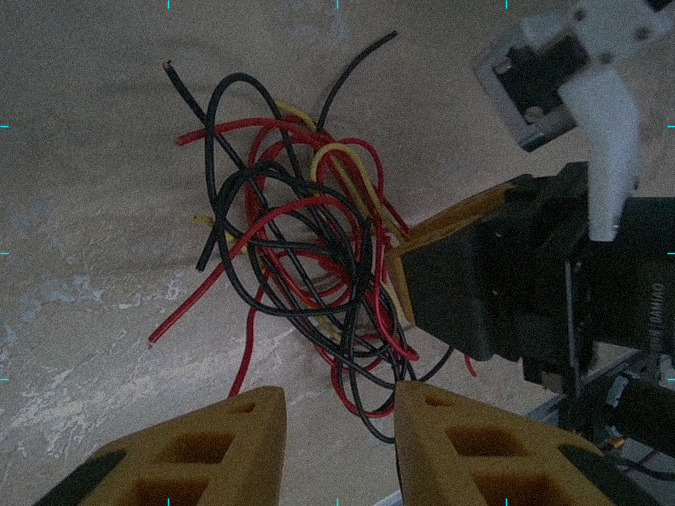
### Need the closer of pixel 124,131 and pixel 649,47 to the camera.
pixel 124,131

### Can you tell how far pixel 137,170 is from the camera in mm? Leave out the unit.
179

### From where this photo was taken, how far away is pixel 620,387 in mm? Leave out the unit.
425

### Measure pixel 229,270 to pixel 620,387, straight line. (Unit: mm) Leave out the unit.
453

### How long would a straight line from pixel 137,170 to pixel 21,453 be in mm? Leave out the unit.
128

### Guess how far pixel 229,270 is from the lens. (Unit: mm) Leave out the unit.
160

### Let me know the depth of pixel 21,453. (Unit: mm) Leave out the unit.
170

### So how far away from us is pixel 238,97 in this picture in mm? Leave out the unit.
198

